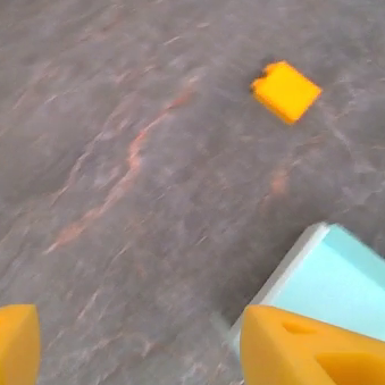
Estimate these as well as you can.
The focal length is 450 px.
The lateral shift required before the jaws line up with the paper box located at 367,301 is 17 centimeters to the right.
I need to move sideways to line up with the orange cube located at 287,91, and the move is 11 centimeters to the right.
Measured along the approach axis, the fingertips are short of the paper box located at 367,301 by 18 centimeters.
